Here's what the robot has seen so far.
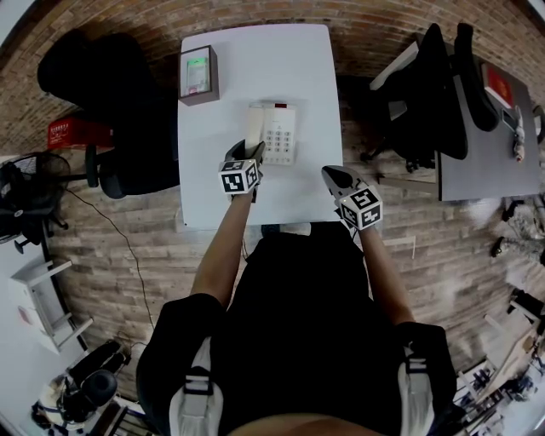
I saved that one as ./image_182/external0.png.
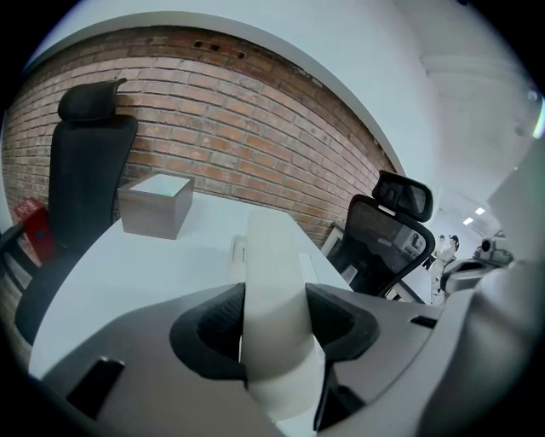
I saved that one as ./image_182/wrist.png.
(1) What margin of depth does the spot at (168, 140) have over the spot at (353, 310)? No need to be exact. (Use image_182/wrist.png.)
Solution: 33 centimetres
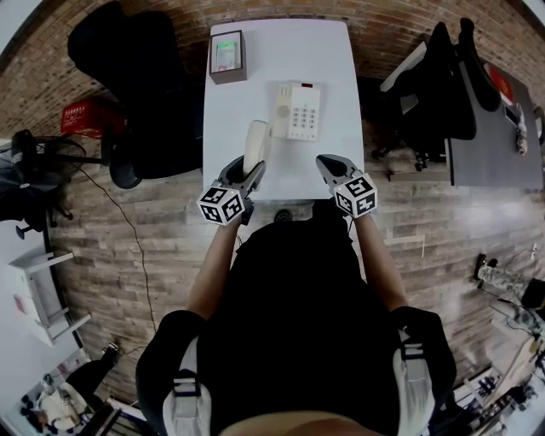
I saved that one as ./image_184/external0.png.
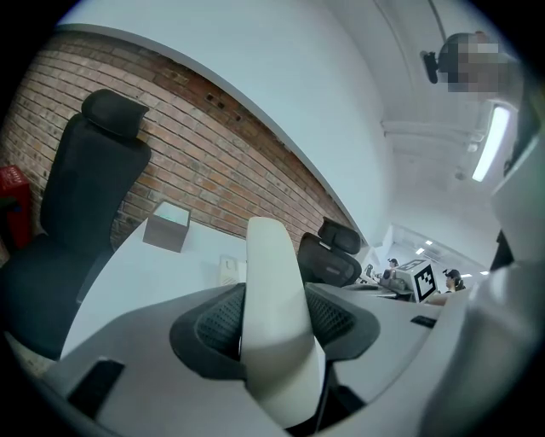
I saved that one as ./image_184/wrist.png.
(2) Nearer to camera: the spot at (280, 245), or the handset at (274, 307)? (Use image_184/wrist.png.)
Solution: The handset at (274, 307)
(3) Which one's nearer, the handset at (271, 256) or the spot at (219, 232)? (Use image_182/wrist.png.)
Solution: The handset at (271, 256)
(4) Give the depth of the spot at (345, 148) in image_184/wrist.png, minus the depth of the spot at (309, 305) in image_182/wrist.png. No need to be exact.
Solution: 87 centimetres
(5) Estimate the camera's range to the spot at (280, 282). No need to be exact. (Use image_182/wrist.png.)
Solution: 9 centimetres
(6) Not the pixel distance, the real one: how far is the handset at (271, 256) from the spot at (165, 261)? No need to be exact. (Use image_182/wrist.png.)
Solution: 22 centimetres
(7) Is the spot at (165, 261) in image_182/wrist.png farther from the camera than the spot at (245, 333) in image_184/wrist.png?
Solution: Yes
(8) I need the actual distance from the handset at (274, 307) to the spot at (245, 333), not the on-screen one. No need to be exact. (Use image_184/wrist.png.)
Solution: 3 centimetres
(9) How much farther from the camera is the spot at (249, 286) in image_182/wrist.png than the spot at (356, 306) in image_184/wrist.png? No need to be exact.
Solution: 3 centimetres
